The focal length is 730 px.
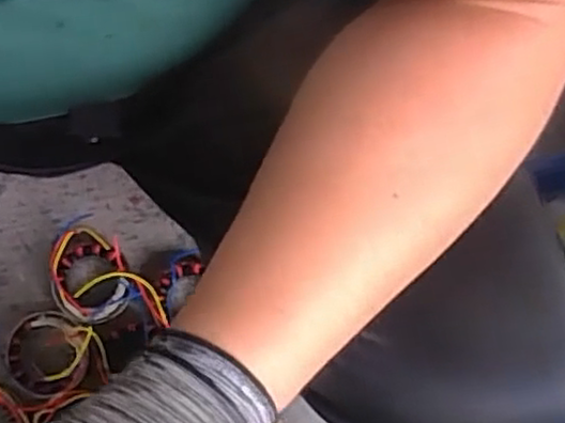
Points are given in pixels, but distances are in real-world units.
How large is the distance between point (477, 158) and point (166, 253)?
53.8 centimetres

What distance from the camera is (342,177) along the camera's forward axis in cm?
32.8

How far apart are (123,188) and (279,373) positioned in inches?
22.51

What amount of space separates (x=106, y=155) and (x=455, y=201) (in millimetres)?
212

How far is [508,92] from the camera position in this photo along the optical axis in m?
0.34

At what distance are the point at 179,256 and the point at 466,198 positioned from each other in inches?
19.60

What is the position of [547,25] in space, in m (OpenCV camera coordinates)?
(0.111, -0.083, 0.347)

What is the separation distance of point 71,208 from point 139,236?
0.285 ft

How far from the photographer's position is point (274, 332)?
30.1 cm

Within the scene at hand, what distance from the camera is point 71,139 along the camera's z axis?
427mm

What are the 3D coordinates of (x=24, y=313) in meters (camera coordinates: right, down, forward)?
(-0.290, 0.116, 0.781)

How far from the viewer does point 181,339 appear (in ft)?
0.97

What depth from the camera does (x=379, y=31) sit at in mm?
360

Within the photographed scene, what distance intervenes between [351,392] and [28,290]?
50.5 cm

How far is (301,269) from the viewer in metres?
0.31

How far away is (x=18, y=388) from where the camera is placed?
752 millimetres

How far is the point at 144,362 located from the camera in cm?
29.1

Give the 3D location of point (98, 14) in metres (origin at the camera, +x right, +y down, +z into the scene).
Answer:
(-0.090, -0.096, 0.339)
